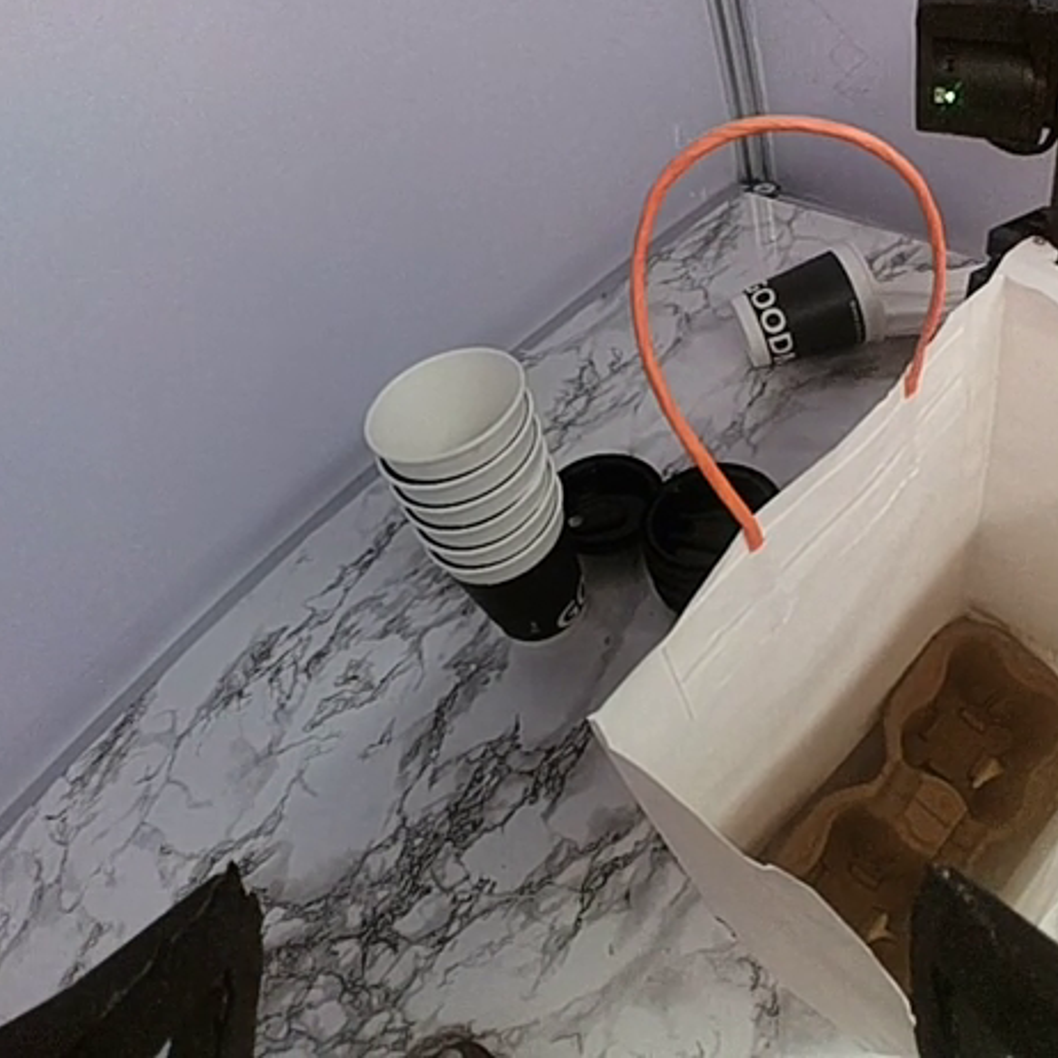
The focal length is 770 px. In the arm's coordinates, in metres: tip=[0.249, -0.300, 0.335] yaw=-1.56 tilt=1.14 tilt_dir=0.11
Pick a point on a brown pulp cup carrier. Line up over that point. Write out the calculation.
Brown pulp cup carrier: pixel (981, 738)
Spot straight below the gripper: (735, 1023)
Error right in the picture ~ 0.154 m
Error up in the picture ~ 0.133 m
Picture right, in the arm's axes = (cos(yaw), sin(yaw)) = (cos(-1.56), sin(-1.56)) = (0.011, -1.000)
Picture up, in the arm's axes = (-sin(yaw), cos(yaw)) = (1.000, 0.011)
Move = error right * picture right + error up * picture up = 0.154 * (0.011, -1.000) + 0.133 * (1.000, 0.011) = (0.135, -0.153) m
New position = tip + move = (0.249, -0.300) + (0.135, -0.153) = (0.384, -0.453) m
Length of the move = sqrt(0.135**2 + (-0.153)**2) = 0.204 m
Lined up before the move (within 0.02 m)? 0.204 >= 0.02, so no
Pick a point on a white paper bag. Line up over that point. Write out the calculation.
White paper bag: pixel (997, 491)
Spot straight below the gripper: (735, 1023)
Error right in the picture ~ 0.150 m
Error up in the picture ~ 0.186 m
Picture right, in the arm's axes = (cos(yaw), sin(yaw)) = (cos(-1.56), sin(-1.56)) = (0.011, -1.000)
Picture up, in the arm's axes = (-sin(yaw), cos(yaw)) = (1.000, 0.011)
Move = error right * picture right + error up * picture up = 0.150 * (0.011, -1.000) + 0.186 * (1.000, 0.011) = (0.188, -0.148) m
New position = tip + move = (0.249, -0.300) + (0.188, -0.148) = (0.437, -0.448) m
Length of the move = sqrt(0.188**2 + (-0.148)**2) = 0.239 m
Lined up before the move (within 0.02 m)? 0.239 >= 0.02, so no
